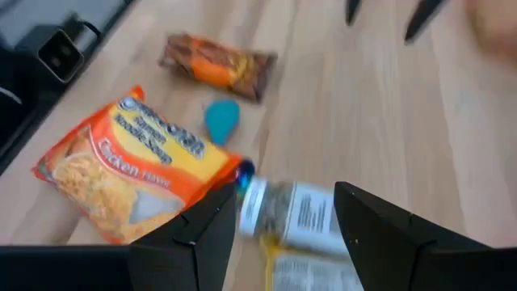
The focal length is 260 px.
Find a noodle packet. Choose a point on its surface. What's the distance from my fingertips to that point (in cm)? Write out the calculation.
Where the fingertips would meet: pixel (285, 191), depth ≈ 10.9 cm
Noodle packet: pixel (135, 169), depth ≈ 20.7 cm
Ahead = object depth − fingertip depth = 20.7 − 10.9 = 9.8 cm
Right of the fingertips ≈ -11.0 cm
Down from the fingertips ≈ 0.0 cm
Straight-line distance = √(ahead² + right² + down²) = √(9.8² + (-11.0)² + 0.0²) = 14.7 cm
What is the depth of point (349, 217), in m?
0.091
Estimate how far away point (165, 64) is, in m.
0.288
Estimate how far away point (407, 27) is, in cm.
16.6
